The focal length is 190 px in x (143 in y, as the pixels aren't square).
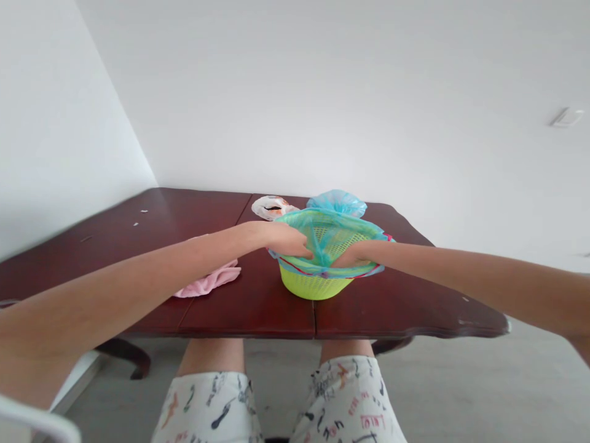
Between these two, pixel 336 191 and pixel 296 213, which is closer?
pixel 296 213

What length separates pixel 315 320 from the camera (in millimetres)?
452

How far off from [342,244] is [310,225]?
13.0 centimetres

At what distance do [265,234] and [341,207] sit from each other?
47.8 centimetres

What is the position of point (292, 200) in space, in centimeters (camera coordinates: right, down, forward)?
(-1.7, -16.4, 113.9)

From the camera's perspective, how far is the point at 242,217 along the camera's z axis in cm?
84.6

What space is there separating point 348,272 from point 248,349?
2.755ft

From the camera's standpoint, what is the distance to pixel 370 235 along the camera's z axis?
1.510 ft

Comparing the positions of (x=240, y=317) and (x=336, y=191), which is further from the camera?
(x=336, y=191)

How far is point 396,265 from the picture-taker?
318mm

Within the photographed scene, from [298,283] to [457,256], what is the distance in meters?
0.359

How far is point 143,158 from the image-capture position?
96.0 centimetres

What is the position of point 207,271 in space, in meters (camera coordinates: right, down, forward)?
(-0.120, 0.091, 0.270)

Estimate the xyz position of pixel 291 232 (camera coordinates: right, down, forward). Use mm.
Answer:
(-6, 26, 361)

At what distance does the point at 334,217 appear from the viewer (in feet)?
1.690

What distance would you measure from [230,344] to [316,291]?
30.1 centimetres

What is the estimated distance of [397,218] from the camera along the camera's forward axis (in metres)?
1.007

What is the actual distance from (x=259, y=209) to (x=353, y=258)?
510 millimetres

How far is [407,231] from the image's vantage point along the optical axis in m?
0.916

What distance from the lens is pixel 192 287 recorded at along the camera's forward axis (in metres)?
0.472
